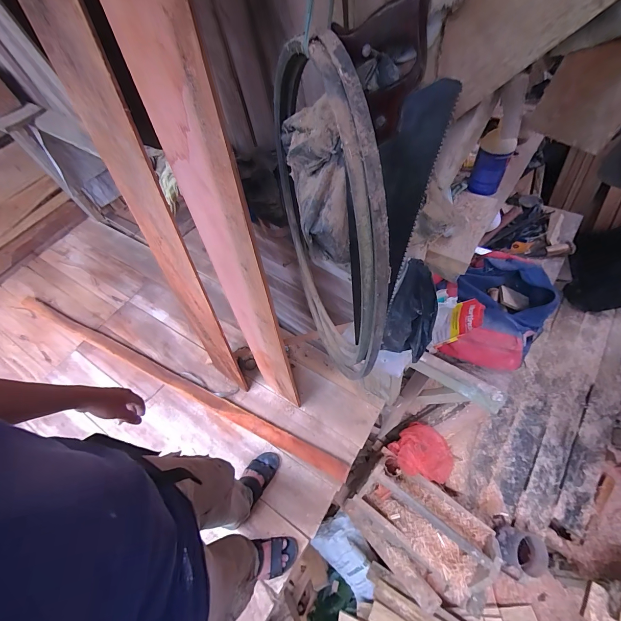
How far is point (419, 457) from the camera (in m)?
1.270
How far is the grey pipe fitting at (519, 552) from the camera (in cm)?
127.6
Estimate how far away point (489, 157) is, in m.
0.702
